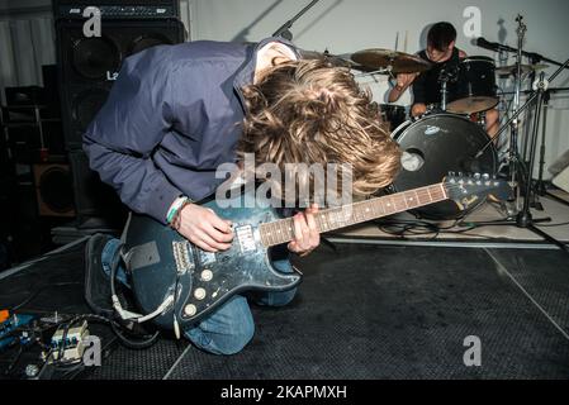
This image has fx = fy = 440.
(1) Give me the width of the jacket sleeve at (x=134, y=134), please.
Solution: 18.9cm
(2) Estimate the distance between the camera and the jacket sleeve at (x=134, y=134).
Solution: 104.1cm
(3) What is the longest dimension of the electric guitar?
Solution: 97.4cm
